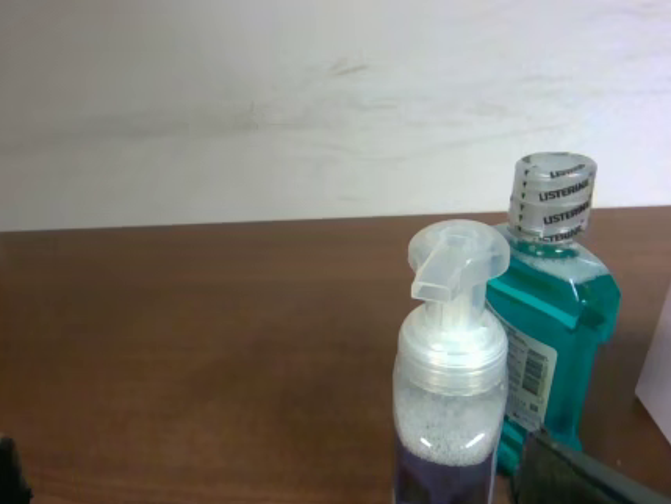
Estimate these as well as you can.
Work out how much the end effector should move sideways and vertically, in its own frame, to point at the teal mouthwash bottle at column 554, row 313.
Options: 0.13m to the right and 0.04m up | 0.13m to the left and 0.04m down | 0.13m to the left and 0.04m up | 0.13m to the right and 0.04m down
0.13m to the right and 0.04m down
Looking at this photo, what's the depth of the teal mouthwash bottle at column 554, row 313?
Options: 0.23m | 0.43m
0.23m
